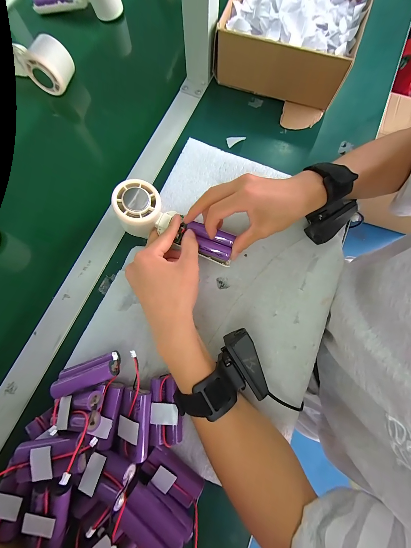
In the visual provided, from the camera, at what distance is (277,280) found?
0.290 meters

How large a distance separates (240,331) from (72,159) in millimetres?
483

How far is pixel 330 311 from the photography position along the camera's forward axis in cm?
28.3

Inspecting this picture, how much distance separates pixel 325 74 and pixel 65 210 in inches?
20.87

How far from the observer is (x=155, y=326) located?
0.222 meters

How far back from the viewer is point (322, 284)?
0.949 feet

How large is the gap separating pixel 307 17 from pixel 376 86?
17.2 cm

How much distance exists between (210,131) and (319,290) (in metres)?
0.305

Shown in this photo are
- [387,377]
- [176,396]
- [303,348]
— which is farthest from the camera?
[303,348]

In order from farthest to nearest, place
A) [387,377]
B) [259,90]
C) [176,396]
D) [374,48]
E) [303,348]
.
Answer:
[374,48] → [259,90] → [303,348] → [176,396] → [387,377]

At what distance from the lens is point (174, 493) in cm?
23.3

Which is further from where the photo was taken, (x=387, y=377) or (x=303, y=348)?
(x=303, y=348)

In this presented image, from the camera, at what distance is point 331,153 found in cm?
34.7

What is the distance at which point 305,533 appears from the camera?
167 mm

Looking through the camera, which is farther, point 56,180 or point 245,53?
point 56,180

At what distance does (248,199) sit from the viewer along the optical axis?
224mm

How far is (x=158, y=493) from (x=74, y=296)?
0.250 metres

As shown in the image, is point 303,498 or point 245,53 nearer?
point 303,498

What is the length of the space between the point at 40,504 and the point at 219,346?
238 millimetres

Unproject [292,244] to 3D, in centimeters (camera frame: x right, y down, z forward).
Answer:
(12.3, -4.2, 30.2)

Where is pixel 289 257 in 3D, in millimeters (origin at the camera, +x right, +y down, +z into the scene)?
(117, -23, 297)

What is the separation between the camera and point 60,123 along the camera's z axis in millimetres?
411

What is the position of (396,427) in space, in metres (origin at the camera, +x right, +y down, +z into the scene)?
(0.154, 0.124, 0.173)
